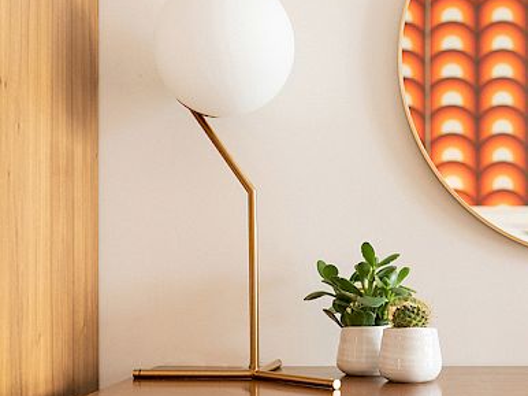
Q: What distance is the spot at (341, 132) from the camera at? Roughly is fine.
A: 2.1 m
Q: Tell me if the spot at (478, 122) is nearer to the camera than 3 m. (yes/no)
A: Yes
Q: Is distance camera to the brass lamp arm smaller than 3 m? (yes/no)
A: Yes
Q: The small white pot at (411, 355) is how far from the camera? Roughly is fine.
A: 1.8 m
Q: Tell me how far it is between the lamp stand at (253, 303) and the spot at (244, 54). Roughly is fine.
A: 0.3 m
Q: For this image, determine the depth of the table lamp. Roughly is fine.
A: 1.8 m
